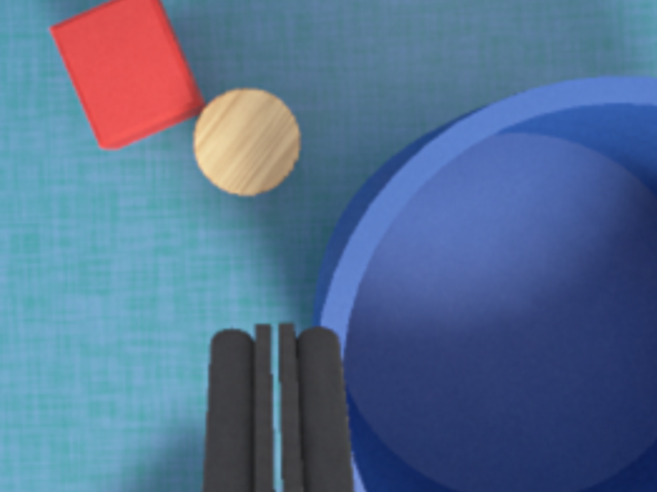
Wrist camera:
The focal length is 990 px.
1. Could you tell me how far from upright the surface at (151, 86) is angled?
about 90°
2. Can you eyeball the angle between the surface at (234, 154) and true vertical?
about 90°
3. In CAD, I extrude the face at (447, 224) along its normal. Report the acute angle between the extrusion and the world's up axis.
about 0°
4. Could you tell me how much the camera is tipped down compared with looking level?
about 85°
